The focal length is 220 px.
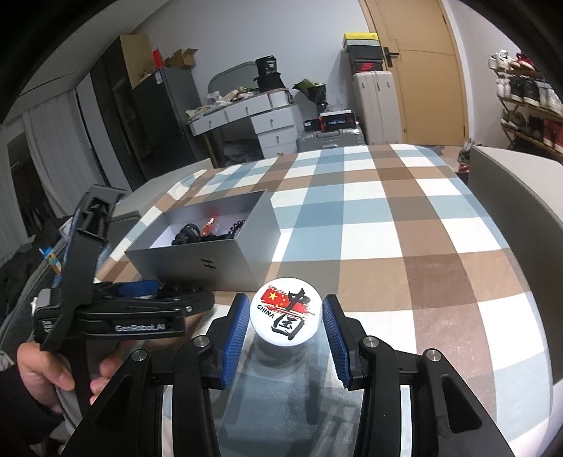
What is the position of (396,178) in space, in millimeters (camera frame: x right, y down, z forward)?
(187, -112, 328)

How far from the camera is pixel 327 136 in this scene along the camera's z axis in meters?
1.31

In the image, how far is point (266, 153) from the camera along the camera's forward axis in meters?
1.75

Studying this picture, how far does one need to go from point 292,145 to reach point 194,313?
5.670ft

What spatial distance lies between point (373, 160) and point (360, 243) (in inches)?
11.06

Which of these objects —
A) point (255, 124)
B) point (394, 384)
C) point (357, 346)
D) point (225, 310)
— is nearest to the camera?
point (394, 384)

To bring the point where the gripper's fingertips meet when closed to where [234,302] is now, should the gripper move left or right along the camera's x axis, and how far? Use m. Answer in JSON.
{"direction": "left", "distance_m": 0.028}

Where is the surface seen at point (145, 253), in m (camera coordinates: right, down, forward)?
(-0.164, 0.011, 0.213)

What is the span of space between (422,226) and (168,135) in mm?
2259

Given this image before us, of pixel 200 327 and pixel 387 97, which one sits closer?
pixel 200 327

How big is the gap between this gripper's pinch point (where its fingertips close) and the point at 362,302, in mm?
74

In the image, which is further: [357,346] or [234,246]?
[234,246]

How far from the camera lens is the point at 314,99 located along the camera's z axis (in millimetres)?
1573

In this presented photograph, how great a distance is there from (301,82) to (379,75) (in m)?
0.66

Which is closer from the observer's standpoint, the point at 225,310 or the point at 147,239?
the point at 225,310

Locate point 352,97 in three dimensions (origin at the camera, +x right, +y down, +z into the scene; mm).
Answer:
(612, -1373, 1639)

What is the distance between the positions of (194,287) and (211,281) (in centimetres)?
3.0

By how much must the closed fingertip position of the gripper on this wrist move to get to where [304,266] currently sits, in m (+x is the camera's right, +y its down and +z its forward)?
(0.017, -0.013, 0.092)

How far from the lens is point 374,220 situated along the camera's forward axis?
0.25 m

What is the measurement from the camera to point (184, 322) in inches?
5.27

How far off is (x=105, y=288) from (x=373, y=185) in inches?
15.78

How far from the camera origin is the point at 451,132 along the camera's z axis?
151.4cm

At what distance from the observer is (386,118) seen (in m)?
1.28

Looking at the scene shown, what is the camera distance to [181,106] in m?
1.60

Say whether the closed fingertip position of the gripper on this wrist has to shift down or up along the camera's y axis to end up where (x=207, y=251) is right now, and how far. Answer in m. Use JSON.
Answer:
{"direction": "up", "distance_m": 0.029}

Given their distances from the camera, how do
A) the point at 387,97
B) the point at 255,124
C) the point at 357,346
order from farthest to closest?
the point at 255,124, the point at 387,97, the point at 357,346

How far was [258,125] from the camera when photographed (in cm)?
158.0
